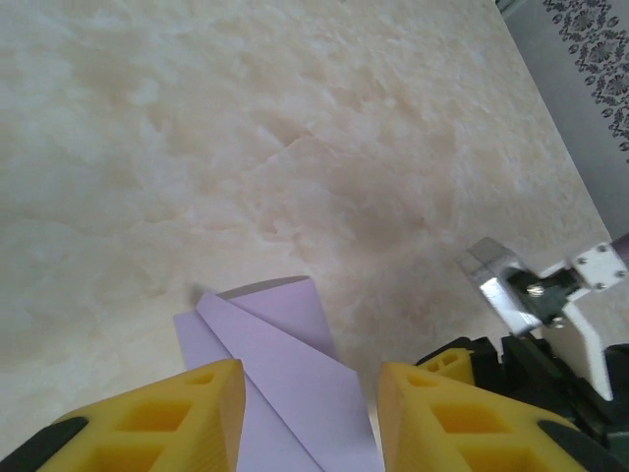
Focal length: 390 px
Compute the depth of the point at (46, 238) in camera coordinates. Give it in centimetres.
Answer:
Approx. 20.0cm
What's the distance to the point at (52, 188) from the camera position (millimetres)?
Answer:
Approx. 209mm
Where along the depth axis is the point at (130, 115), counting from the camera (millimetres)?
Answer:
Approx. 246mm
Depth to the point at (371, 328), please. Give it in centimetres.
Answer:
Approx. 28.5cm
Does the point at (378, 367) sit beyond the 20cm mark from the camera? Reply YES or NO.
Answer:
YES
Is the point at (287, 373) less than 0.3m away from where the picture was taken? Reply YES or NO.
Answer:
YES
